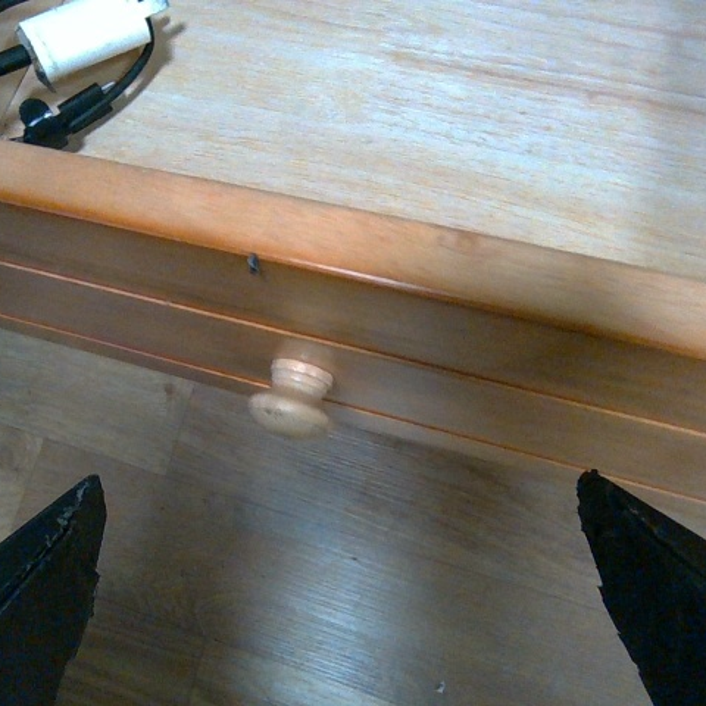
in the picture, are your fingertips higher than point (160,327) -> no
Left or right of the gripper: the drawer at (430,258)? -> right
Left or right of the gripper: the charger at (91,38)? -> left
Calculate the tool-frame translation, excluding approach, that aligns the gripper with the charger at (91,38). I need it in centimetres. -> left: 8.4, up: 6.5
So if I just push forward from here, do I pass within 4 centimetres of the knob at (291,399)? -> yes
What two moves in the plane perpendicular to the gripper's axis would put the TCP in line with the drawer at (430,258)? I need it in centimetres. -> right: 1.7, up: 3.5
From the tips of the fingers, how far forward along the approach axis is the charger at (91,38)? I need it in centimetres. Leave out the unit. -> 18.6
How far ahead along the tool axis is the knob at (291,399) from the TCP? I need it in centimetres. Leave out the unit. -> 5.5
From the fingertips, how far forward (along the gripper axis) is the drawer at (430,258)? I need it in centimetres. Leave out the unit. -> 1.9
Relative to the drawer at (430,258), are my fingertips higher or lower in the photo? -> lower
